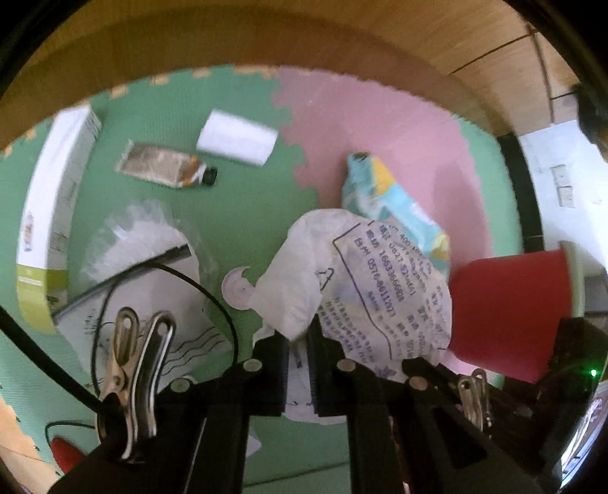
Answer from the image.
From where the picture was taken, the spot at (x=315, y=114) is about 27.0 cm away.
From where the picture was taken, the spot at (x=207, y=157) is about 21.6 cm away.
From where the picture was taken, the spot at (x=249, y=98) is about 23.7 cm away.
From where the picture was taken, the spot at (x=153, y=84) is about 18.9 cm away.
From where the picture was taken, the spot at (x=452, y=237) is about 37.2 cm away.
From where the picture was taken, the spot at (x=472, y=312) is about 28.6 cm away.
